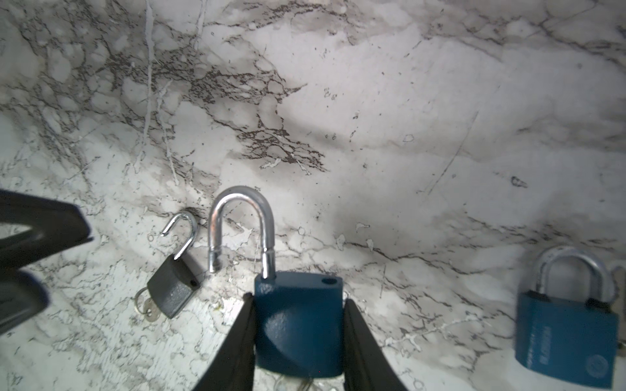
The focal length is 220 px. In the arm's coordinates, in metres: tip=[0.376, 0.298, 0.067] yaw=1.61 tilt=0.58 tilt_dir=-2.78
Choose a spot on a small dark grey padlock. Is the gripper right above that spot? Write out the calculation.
Small dark grey padlock: at (172, 287)
Spot straight below the gripper: (301, 312)
Gap right in the picture ≈ -0.101 m
Gap up in the picture ≈ -0.010 m, ignoring height (the point only appears above the landing spot because of the viewpoint)
Picture right, in the arm's axes = (cos(yaw), sin(yaw)) = (cos(1.61), sin(1.61)) = (-0.039, 0.999)
Picture up, in the arm's axes = (-sin(yaw), cos(yaw)) = (-0.999, -0.039)
Move = gap right × picture right + gap up × picture up = -0.101 × (-0.039, 0.999) + (-0.010) × (-0.999, -0.039) = (0.014, -0.101) m
New position = tip + move = (0.376, 0.298) + (0.014, -0.101) = (0.390, 0.197) m
Length of the move = √(0.014² + (-0.101)²) = 0.102 m
Lined up (within 0.02 m)? 0.102 ≥ 0.02, so no
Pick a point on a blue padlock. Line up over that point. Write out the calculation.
Blue padlock: at (564, 344)
Spot straight below the gripper: (301, 312)
Gap right in the picture ≈ 0.124 m
Gap up in the picture ≈ -0.020 m
Picture right, in the arm's axes = (cos(yaw), sin(yaw)) = (cos(1.61), sin(1.61)) = (-0.039, 0.999)
Picture up, in the arm's axes = (-sin(yaw), cos(yaw)) = (-0.999, -0.039)
Move = gap right × picture right + gap up × picture up = 0.124 × (-0.039, 0.999) + (-0.020) × (-0.999, -0.039) = (0.015, 0.125) m
New position = tip + move = (0.376, 0.298) + (0.015, 0.125) = (0.391, 0.423) m
Length of the move = √(0.015² + 0.125²) = 0.126 m
Lined up before the move (within 0.02 m)? 0.126 ≥ 0.02, so no
